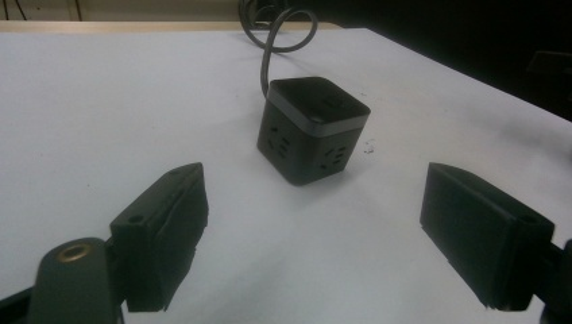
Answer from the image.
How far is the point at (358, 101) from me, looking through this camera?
218 mm
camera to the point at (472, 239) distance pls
77 mm
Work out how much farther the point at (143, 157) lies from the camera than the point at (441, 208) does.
115 mm
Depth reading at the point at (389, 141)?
304 mm
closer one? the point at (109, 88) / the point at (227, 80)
The point at (109, 88)
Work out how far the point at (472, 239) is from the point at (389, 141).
237 mm
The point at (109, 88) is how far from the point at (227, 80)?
114 mm
